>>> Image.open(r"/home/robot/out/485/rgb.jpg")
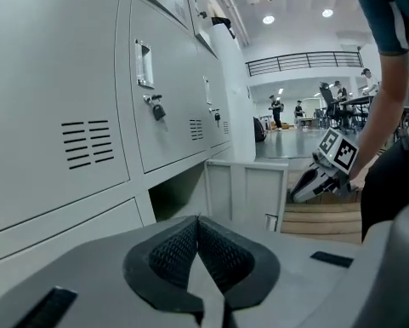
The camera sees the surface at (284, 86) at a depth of 5.95 meters.
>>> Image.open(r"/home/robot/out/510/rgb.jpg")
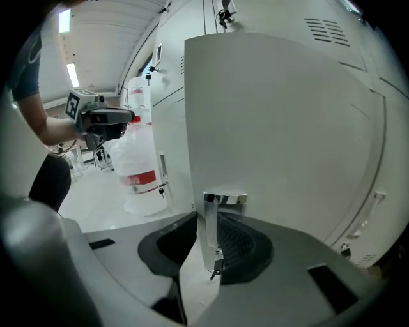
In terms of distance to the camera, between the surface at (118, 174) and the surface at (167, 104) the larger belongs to the surface at (118, 174).
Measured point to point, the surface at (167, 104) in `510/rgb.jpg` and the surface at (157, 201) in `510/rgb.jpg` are 0.43 meters apart.
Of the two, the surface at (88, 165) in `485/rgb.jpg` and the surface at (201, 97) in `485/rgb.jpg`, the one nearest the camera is the surface at (88, 165) in `485/rgb.jpg`.
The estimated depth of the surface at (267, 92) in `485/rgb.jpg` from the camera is 6.67 meters.
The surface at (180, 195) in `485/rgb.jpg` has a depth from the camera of 0.56 meters.
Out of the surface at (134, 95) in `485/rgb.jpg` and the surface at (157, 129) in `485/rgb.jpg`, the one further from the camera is the surface at (157, 129) in `485/rgb.jpg`.
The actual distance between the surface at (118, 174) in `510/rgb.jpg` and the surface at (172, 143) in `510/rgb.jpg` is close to 0.32 meters.
